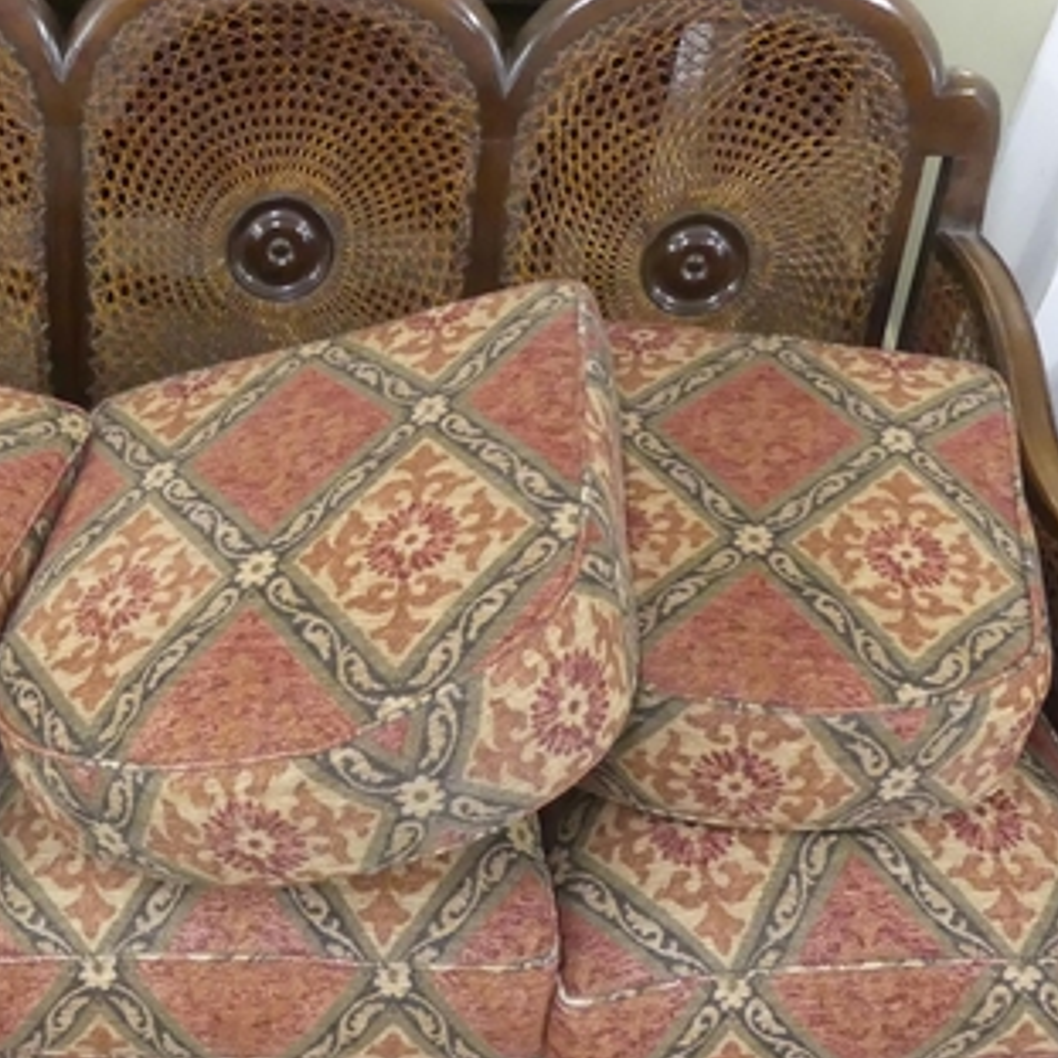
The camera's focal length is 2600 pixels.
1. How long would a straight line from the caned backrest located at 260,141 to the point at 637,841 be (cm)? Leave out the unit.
81.1
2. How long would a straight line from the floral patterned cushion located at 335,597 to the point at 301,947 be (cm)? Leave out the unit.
33.3
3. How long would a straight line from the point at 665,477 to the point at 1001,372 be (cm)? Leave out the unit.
39.1
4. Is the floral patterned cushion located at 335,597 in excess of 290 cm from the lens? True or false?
False.
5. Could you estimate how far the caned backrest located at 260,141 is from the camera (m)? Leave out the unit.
2.661
